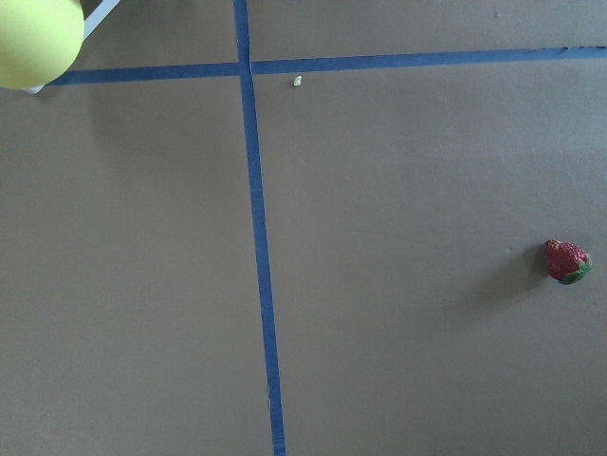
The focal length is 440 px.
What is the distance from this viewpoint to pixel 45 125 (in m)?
0.33

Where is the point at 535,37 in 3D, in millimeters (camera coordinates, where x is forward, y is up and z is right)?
(359, 157, 189)

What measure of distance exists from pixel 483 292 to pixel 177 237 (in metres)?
0.25

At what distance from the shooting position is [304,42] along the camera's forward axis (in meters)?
0.34

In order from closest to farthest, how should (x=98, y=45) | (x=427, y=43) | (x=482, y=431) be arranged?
1. (x=98, y=45)
2. (x=427, y=43)
3. (x=482, y=431)

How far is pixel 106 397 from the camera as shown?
344 millimetres

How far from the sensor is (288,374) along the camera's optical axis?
357 millimetres

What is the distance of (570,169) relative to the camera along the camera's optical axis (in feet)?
1.21

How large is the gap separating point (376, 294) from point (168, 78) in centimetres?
23.4

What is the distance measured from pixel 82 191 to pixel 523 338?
0.38 metres

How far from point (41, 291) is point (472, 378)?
0.35 meters

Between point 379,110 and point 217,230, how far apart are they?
0.16 metres

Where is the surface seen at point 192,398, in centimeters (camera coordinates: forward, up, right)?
(35.1, -13.3, -8.9)

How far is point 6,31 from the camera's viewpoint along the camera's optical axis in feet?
0.66

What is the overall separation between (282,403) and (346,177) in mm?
190

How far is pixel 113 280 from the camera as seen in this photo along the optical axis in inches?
13.31

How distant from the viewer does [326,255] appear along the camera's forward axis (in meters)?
0.35

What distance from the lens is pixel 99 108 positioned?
12.93 inches

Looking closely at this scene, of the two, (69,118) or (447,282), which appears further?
(447,282)

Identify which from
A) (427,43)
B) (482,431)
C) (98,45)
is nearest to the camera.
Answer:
(98,45)

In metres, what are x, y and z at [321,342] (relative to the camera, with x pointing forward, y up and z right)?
(0.358, -0.091, 0.014)

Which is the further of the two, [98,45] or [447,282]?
[447,282]

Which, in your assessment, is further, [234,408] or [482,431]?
[482,431]
